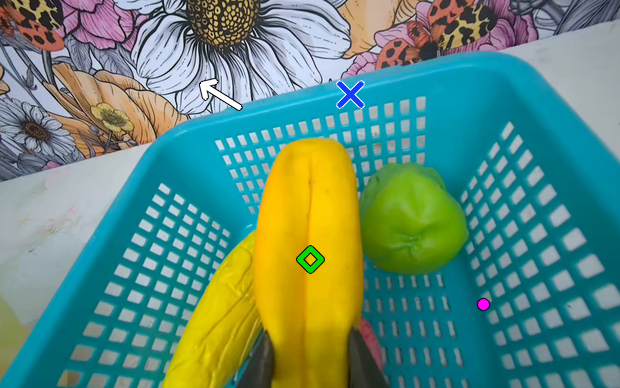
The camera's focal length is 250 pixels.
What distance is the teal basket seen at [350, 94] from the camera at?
174 mm.
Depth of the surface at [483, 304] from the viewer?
156 mm.
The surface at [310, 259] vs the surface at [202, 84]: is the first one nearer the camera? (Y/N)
Y.
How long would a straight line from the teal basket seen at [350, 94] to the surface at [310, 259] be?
120 mm.
